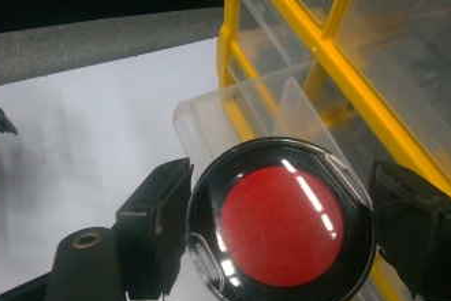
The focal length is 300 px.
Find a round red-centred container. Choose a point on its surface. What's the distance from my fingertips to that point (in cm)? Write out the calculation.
Where the fingertips would meet: pixel (273, 181), depth ≈ 11.2 cm
Round red-centred container: pixel (280, 240), depth ≈ 7.7 cm
Ahead = object depth - fingertip depth = 7.7 - 11.2 = -3.5 cm
Right of the fingertips ≈ -0.1 cm
Down from the fingertips ≈ 1.3 cm
Total distance = √(ahead² + right² + down²) = √((-3.5)² + (-0.1)² + 1.3²) = 3.7 cm
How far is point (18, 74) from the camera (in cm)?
107.8
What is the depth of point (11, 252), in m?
0.305
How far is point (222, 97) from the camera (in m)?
0.187
